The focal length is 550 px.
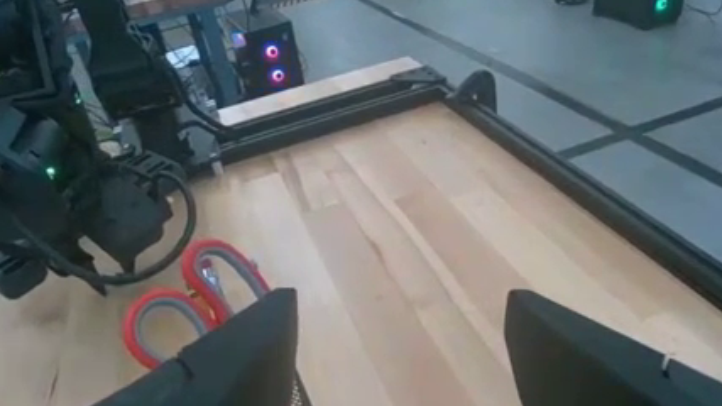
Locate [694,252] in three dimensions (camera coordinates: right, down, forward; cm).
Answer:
(24.2, 3.6, 39.9)

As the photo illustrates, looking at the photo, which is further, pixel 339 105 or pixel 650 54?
pixel 650 54

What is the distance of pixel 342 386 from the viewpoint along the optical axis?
37.6 cm

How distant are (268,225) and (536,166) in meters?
0.27

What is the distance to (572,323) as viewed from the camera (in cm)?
8.4

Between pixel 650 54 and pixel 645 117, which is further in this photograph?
pixel 650 54

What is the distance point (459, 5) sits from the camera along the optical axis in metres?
3.75

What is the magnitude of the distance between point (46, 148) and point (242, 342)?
13.27 inches

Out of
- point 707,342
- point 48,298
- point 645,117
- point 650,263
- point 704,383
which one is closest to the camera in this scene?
point 704,383

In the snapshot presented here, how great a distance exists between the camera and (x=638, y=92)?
7.742 ft

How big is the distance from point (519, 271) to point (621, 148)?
70.73 inches

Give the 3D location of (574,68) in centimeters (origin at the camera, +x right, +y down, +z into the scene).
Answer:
(101.5, -63.9, 266.4)

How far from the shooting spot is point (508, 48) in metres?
3.01

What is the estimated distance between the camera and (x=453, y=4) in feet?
12.47

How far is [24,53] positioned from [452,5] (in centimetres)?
371.6

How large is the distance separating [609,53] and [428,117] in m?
2.41

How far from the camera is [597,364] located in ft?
0.24

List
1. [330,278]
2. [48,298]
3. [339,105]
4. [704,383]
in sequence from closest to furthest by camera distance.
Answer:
[704,383], [330,278], [48,298], [339,105]

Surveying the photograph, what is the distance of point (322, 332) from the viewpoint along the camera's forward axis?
42.2 centimetres

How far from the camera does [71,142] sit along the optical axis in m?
0.39

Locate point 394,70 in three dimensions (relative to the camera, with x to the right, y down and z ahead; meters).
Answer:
(0.049, -0.193, 0.820)

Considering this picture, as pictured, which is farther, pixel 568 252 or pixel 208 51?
pixel 208 51

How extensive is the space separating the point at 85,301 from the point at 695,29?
3159mm
